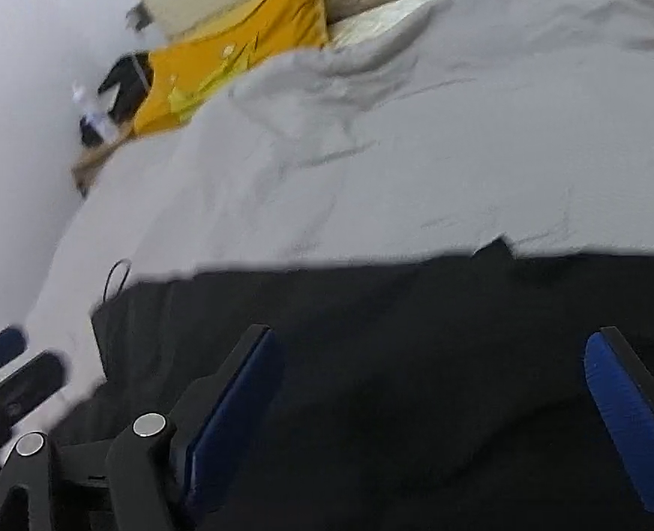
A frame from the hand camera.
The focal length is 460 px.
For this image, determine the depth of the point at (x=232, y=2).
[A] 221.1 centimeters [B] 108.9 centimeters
B
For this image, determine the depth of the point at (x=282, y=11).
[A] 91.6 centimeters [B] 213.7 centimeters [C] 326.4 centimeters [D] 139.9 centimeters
A
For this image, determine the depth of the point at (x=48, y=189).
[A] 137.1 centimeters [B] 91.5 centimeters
A
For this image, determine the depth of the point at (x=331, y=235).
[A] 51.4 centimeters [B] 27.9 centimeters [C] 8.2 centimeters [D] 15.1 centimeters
A
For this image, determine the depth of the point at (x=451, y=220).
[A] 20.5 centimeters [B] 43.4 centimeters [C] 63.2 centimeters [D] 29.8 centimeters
B
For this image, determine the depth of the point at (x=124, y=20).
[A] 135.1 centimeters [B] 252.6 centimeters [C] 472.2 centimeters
A
